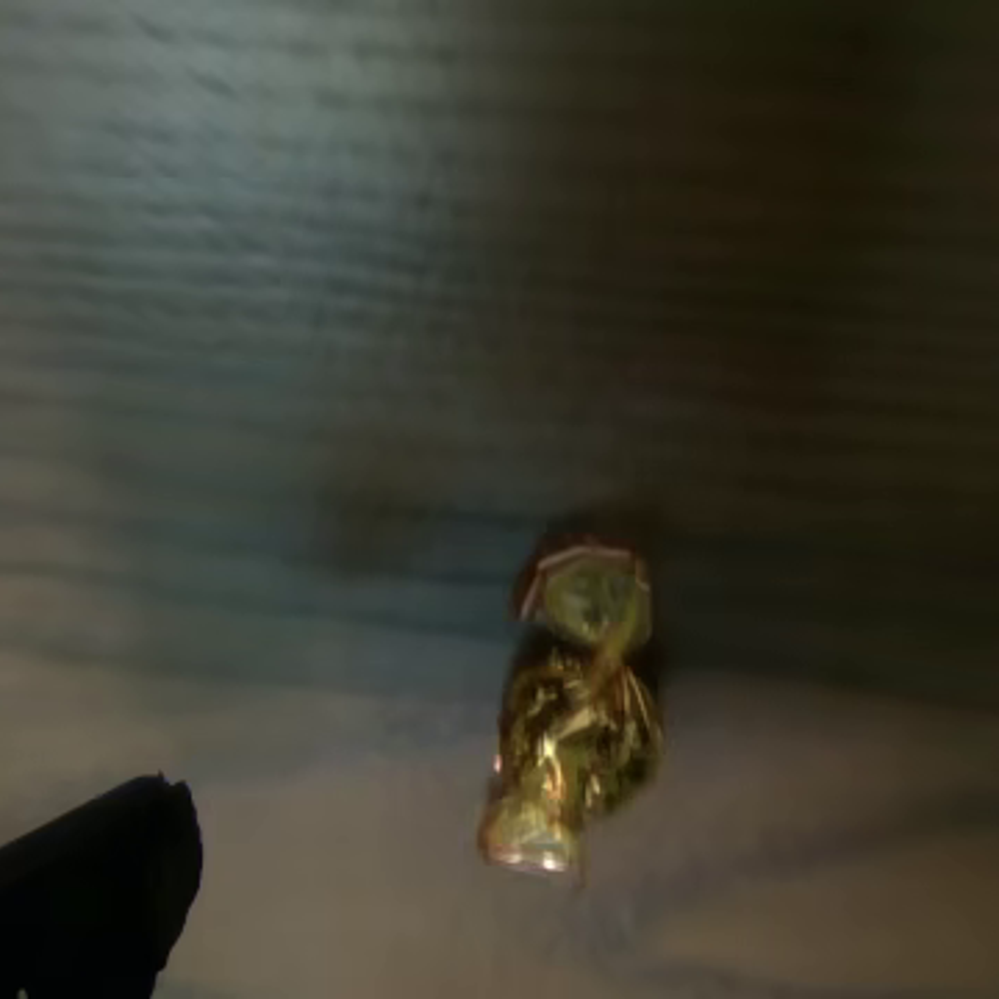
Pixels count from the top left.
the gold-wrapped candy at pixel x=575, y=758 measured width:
2.1 cm.
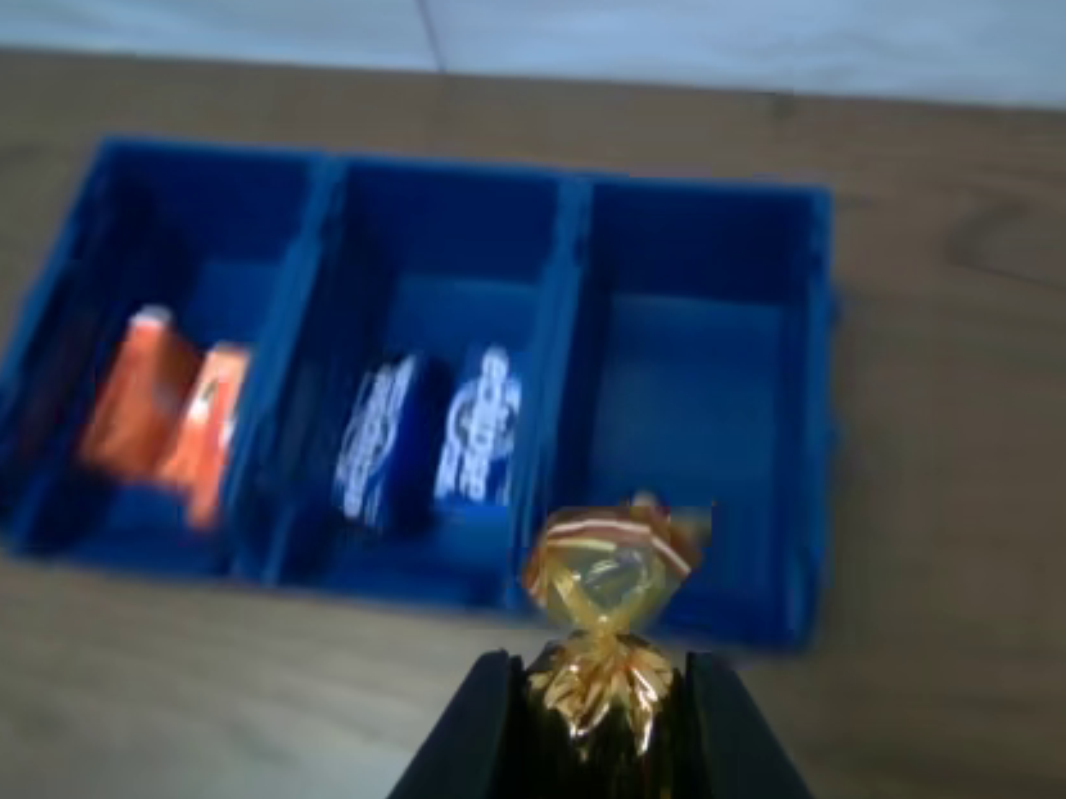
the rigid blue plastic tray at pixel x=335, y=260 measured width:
16.9 cm.
